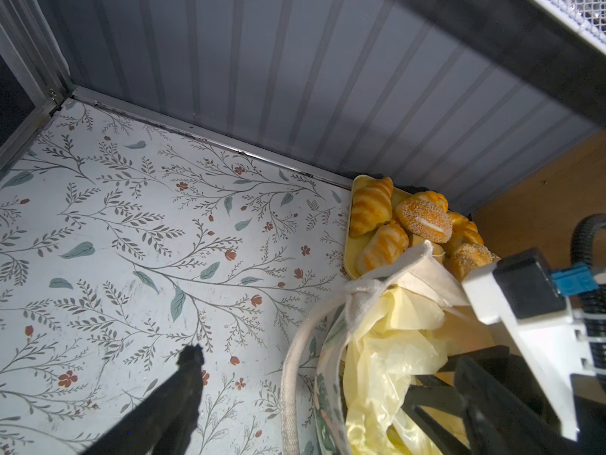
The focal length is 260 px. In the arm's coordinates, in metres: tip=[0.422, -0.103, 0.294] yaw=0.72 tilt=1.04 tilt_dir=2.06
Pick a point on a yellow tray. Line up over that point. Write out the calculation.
Yellow tray: pixel (355, 245)
Spot straight below the gripper: (244, 386)
Offset right in the picture: about 0.161 m
Offset up in the picture: about 0.203 m
Picture right, in the arm's axes = (cos(yaw), sin(yaw)) = (cos(0.72), sin(0.72)) = (0.752, 0.659)
Picture up, in the arm's axes = (-sin(yaw), cos(yaw)) = (-0.659, 0.752)
Move = offset right * picture right + offset up * picture up = 0.161 * (0.752, 0.659) + 0.203 * (-0.659, 0.752) = (-0.013, 0.259) m
Target = tip + move = (0.422, -0.103) + (-0.013, 0.259) = (0.409, 0.156) m
Length of the move = sqrt((-0.013)^2 + 0.259^2) = 0.259 m
Lined up already (within 0.02 m)? 0.259 >= 0.02, so no
